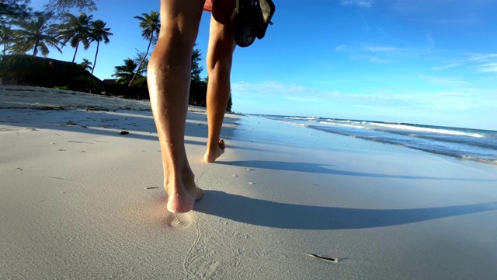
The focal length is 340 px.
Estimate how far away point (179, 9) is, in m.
1.13
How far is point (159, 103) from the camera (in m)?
1.07
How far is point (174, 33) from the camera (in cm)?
112.9
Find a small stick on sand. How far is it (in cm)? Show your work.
Position in the image: (324, 257)
Endpoints: (307, 253), (338, 260)
Span in the image = √((338 − 307)² + (260 − 253)²) = 32 px
Physical span ≈ 8.2 cm
Depth = focal length × physical span ÷ span in the image = 340 × 8.2 ÷ 32 = 87.1 cm
